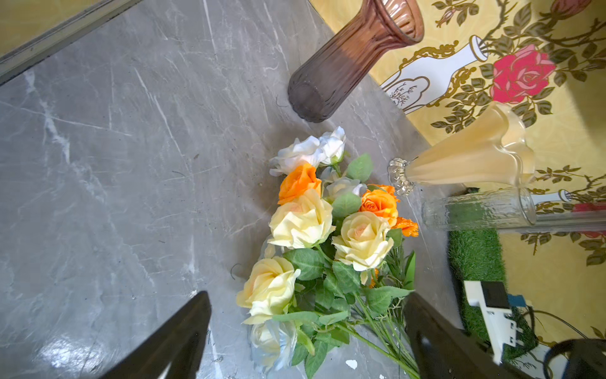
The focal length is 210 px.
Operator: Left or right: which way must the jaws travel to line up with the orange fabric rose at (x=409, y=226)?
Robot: Right.
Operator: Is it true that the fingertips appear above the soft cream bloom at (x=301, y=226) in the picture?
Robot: No.
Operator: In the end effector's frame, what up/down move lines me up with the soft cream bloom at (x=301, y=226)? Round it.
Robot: Down 7 cm.
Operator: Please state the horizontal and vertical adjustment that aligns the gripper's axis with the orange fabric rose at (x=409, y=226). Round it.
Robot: Right 18 cm and down 14 cm.
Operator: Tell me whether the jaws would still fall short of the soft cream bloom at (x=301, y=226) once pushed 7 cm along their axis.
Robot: Yes.
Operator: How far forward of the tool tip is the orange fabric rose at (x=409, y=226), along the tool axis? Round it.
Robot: 23 cm.
